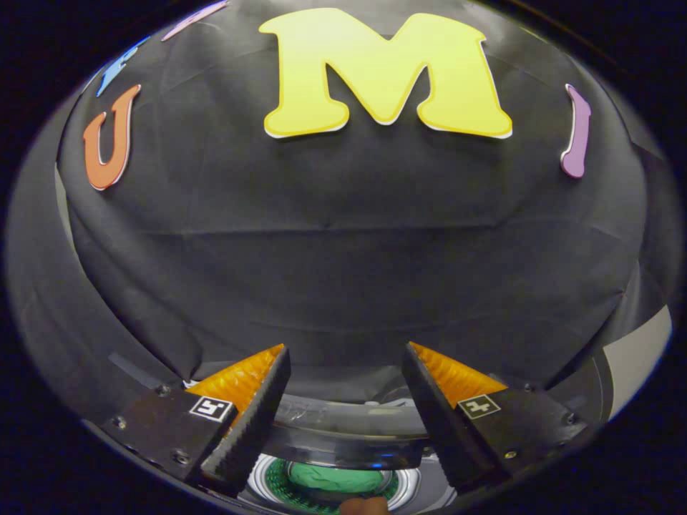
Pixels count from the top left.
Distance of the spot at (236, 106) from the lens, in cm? 25.1
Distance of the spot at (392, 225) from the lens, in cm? 35.4
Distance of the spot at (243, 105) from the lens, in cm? 25.1
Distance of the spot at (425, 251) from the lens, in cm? 37.5
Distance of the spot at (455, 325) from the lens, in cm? 47.5
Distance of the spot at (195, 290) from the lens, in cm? 49.3
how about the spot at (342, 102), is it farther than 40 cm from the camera No
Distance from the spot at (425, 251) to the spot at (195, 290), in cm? 54.2
